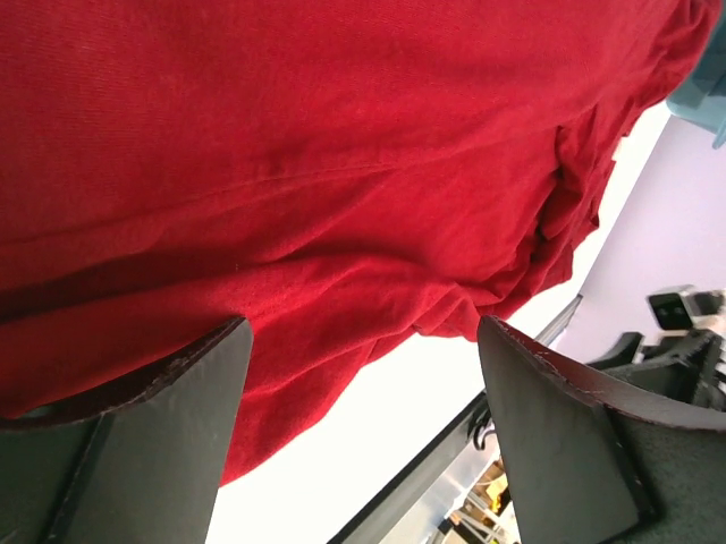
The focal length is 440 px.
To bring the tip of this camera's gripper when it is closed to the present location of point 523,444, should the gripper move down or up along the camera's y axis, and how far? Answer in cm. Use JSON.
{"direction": "down", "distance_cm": 2.4}

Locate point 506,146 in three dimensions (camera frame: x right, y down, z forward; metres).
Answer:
(0.080, -0.074, 0.254)

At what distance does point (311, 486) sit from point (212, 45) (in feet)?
0.967

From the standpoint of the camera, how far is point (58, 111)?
88 millimetres

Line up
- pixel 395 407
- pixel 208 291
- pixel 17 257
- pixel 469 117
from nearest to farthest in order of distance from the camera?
pixel 17 257
pixel 208 291
pixel 469 117
pixel 395 407

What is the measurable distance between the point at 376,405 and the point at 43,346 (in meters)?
0.257

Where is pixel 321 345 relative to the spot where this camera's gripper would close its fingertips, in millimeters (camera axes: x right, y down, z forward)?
(-17, 11, 35)

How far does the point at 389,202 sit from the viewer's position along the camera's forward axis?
0.653 feet

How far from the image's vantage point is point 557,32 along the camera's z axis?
0.740 feet

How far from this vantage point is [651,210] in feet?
2.444

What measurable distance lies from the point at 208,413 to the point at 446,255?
19.3cm

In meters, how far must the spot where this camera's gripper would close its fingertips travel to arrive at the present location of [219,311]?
0.046

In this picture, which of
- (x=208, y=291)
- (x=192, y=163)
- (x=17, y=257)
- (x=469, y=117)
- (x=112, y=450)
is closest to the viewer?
(x=112, y=450)

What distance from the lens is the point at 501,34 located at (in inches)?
7.51

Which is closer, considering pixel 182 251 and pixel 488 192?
pixel 182 251

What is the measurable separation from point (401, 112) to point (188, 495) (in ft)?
0.452

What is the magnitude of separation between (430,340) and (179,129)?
277mm

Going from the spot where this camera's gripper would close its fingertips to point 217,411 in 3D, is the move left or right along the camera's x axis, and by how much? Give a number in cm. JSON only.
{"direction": "left", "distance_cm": 3.8}

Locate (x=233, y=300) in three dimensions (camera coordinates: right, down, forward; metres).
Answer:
(-0.044, 0.008, 0.144)

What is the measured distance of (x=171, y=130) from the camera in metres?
0.107

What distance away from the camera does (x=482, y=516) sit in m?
3.850

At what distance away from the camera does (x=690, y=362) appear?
0.386 meters

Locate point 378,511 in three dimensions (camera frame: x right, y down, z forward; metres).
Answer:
(0.013, 0.265, 0.493)

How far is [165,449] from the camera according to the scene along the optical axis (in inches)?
3.44

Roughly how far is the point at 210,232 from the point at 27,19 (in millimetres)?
65

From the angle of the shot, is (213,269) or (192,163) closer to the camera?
(192,163)

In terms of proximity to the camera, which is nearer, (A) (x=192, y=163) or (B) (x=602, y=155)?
(A) (x=192, y=163)
